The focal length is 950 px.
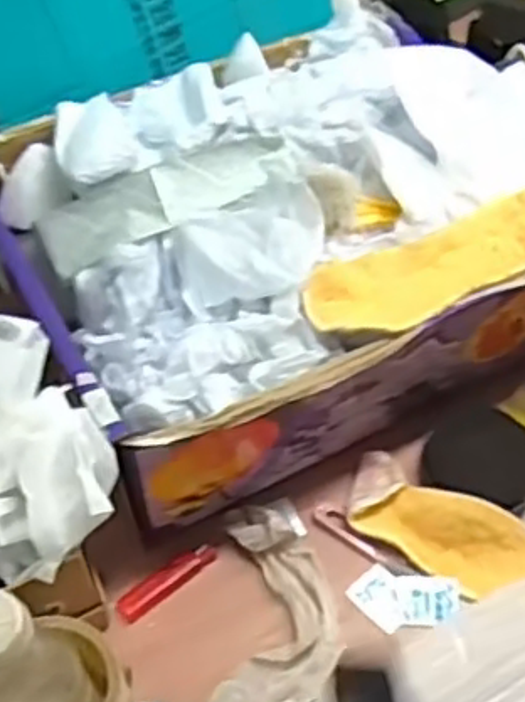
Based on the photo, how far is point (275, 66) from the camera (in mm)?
814

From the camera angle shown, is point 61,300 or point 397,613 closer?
point 397,613

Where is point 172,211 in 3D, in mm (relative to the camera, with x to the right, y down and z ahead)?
(-64, -100, 705)

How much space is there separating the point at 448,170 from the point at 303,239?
5.40 inches

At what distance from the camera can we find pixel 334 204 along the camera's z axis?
28.05 inches

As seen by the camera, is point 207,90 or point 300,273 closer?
point 300,273

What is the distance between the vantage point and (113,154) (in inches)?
28.29

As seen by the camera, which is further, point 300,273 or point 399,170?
point 399,170

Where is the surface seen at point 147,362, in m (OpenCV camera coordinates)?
(-0.078, 0.009, 0.657)

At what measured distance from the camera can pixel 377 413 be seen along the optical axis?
725 mm

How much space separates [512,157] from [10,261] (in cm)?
37.1

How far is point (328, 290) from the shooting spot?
0.660 m

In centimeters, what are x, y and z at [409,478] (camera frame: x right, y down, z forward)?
(11.4, 9.9, 72.6)

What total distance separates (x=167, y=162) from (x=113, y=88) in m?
0.108

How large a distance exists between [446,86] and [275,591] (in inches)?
15.50

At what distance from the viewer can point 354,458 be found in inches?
29.11

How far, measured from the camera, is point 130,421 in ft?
2.030

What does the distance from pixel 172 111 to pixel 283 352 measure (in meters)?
0.222

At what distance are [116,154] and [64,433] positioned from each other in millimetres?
240

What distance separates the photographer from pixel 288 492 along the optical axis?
730 millimetres

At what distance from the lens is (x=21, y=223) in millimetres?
762
